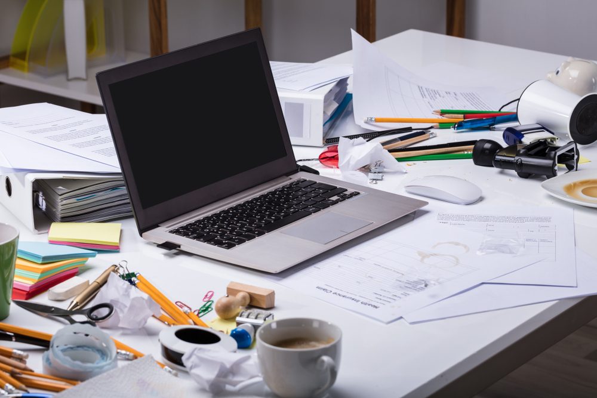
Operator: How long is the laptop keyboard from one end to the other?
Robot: around 0.25 m
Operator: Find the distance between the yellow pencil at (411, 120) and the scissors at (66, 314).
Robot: around 0.82 m
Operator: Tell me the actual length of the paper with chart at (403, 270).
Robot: around 0.33 m
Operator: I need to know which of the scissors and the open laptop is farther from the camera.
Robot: the open laptop
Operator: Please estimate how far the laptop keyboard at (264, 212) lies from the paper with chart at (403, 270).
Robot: around 0.23 m
